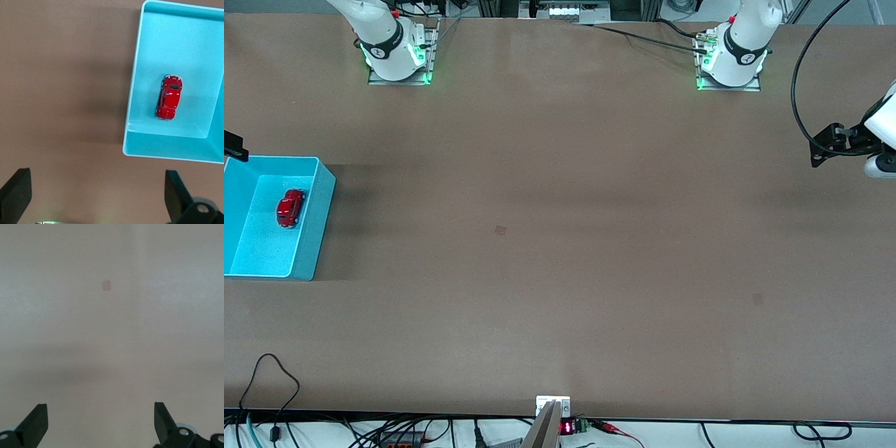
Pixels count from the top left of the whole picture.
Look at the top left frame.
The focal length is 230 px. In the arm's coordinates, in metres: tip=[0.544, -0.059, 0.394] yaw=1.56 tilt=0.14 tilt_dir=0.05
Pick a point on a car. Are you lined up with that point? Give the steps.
Car: pixel (168, 96)
Spot straight below the gripper: (107, 75)
Offset right in the picture: about 0.140 m
Offset up in the picture: about -0.044 m
Picture right, in the arm's axes = (cos(yaw), sin(yaw)) = (cos(1.56), sin(1.56)) = (0.011, 1.000)
Picture up, in the arm's axes = (-sin(yaw), cos(yaw)) = (-1.000, 0.011)
Move = offset right * picture right + offset up * picture up = 0.140 * (0.011, 1.000) + (-0.044) * (-1.000, 0.011) = (0.046, 0.140) m
Target = tip + move = (0.544, -0.059) + (0.046, 0.140) = (0.590, 0.081) m
Length of the move = sqrt(0.046^2 + 0.140^2) = 0.147 m
Lined up (within 0.02 m)? 0.147 >= 0.02, so no
